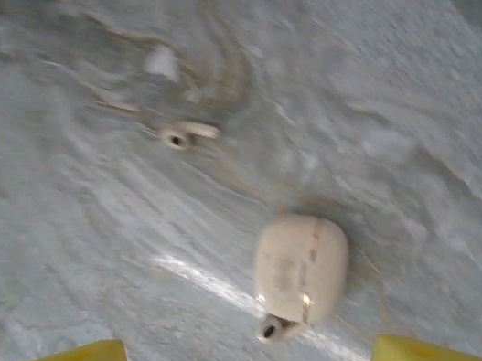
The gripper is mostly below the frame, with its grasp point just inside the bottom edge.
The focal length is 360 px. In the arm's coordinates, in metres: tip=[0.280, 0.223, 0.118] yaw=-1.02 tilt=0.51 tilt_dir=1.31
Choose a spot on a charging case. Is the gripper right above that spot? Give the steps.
Charging case: pixel (301, 267)
Where the gripper would land: (309, 281)
Error right in the picture ≈ -0.004 m
Error up in the picture ≈ 0.007 m
Picture right, in the arm's axes = (cos(yaw), sin(yaw)) = (cos(-1.02), sin(-1.02)) = (0.523, -0.852)
Picture up, in the arm's axes = (-sin(yaw), cos(yaw)) = (0.852, 0.523)
Move = error right × picture right + error up × picture up = -0.004 × (0.523, -0.852) + 0.007 × (0.852, 0.523) = (0.004, 0.007) m
Goal = tip + move = (0.280, 0.223) + (0.004, 0.007) = (0.284, 0.230) m
Length of the move = √(0.004² + 0.007²) = 0.008 m
Lined up (within 0.02 m)? 0.008 < 0.02, so yes
